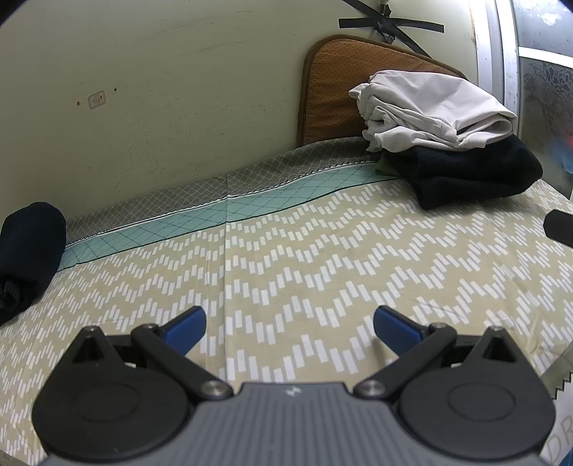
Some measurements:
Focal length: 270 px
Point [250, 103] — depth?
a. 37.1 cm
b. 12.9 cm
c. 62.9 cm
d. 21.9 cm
a. 37.1 cm
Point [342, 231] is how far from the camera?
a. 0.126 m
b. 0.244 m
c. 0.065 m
b. 0.244 m
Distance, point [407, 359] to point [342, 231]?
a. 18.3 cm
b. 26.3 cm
a. 18.3 cm
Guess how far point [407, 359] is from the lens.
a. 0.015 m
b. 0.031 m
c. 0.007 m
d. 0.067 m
d. 0.067 m
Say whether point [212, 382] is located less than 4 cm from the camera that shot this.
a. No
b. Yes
a. No
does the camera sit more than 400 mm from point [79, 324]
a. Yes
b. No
b. No
